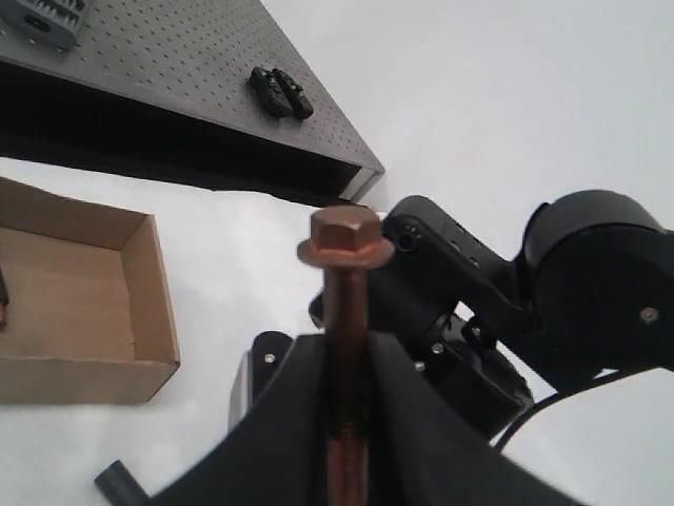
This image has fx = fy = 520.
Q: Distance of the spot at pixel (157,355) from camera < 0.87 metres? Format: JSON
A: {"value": true}
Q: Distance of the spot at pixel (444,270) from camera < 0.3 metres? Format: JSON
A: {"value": true}
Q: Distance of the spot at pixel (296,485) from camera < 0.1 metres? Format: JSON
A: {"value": true}
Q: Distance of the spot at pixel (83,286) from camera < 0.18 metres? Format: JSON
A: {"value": false}
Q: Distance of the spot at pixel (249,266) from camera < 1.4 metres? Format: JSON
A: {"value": true}
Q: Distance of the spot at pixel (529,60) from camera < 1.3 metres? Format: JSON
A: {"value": true}
